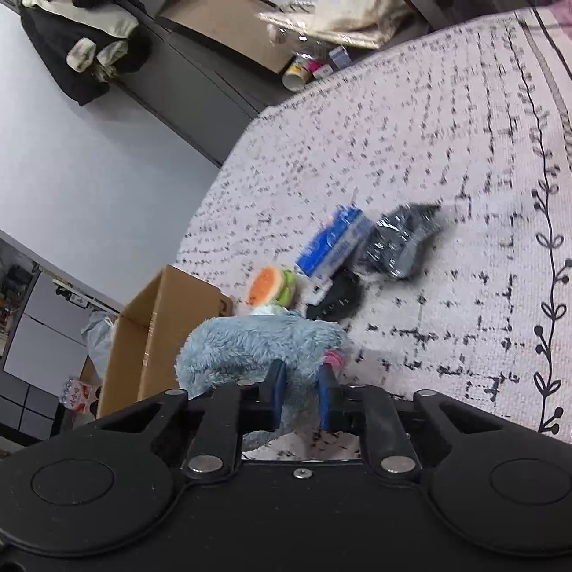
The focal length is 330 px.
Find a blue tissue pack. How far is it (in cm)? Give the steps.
Pixel: (335, 241)
Endpoints: (305, 274), (361, 211)
Span in pixels = √((361 − 305)² + (274 − 211)²) = 84 px
Real span ≈ 7.0 cm
Depth = focal length × real span ÷ span in pixels = 330 × 7.0 ÷ 84 = 27.5 cm
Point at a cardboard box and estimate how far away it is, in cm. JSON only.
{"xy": [155, 324], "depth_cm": 29.1}
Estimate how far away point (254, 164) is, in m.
0.560
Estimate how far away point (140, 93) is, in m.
1.287
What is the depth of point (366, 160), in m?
0.341
